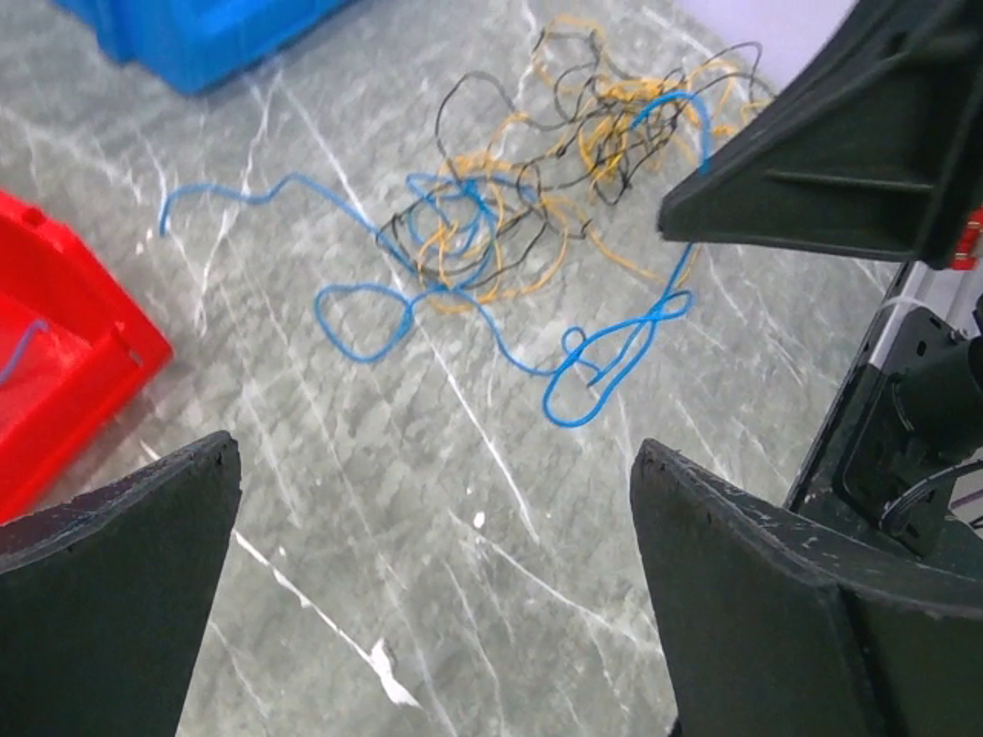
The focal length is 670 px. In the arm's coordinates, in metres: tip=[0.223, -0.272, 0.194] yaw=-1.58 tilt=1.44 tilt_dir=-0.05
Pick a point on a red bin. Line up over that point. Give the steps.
Red bin: at (105, 330)
Spot straight below the gripper: (338, 609)
Offset right in the picture ≈ -0.119 m
Offset up in the picture ≈ 0.103 m
Picture right, in the arm's axes = (cos(yaw), sin(yaw)) = (cos(-1.58), sin(-1.58)) = (-0.009, -1.000)
Picture up, in the arm's axes = (-sin(yaw), cos(yaw)) = (1.000, -0.009)
Move = offset right × picture right + offset up × picture up = -0.119 × (-0.009, -1.000) + 0.103 × (1.000, -0.009) = (0.104, 0.118) m
Goal = tip + move = (0.223, -0.272) + (0.104, 0.118) = (0.327, -0.154) m
Distance to move = √(0.104² + 0.118²) = 0.157 m
Lined up before the move (within 0.02 m)? 0.157 ≥ 0.02, so no
